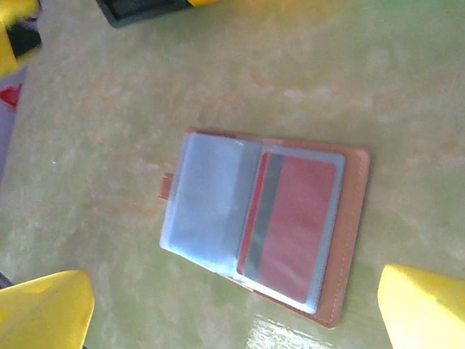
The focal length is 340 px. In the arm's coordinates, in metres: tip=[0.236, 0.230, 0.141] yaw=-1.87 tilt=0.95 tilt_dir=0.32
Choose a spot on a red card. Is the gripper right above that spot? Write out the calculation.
Red card: at (296, 225)
Spot straight below the gripper: (376, 266)
Offset right in the picture ≈ -0.044 m
Offset up in the picture ≈ 0.025 m
Picture right, in the arm's axes = (cos(yaw), sin(yaw)) = (cos(-1.87), sin(-1.87)) = (-0.295, -0.956)
Picture up, in the arm's axes = (-sin(yaw), cos(yaw)) = (0.956, -0.295)
Move = offset right · picture right + offset up · picture up = -0.044 · (-0.295, -0.956) + 0.025 · (0.956, -0.295) = (0.037, 0.035) m
Goal = tip + move = (0.236, 0.230) + (0.037, 0.035) = (0.273, 0.265) m
Distance to move = √(0.037² + 0.035²) = 0.051 m
Lined up (within 0.02 m)? 0.051 ≥ 0.02, so no
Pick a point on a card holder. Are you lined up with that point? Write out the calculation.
Card holder: at (266, 225)
Spot straight below the gripper: (376, 266)
Offset right in the picture ≈ -0.066 m
Offset up in the picture ≈ 0.027 m
Picture right, in the arm's axes = (cos(yaw), sin(yaw)) = (cos(-1.87), sin(-1.87)) = (-0.295, -0.956)
Picture up, in the arm's axes = (-sin(yaw), cos(yaw)) = (0.956, -0.295)
Move = offset right · picture right + offset up · picture up = -0.066 · (-0.295, -0.956) + 0.027 · (0.956, -0.295) = (0.045, 0.055) m
Goal = tip + move = (0.236, 0.230) + (0.045, 0.055) = (0.281, 0.285) m
Distance to move = √(0.045² + 0.055²) = 0.071 m
Lined up (within 0.02 m)? 0.071 ≥ 0.02, so no
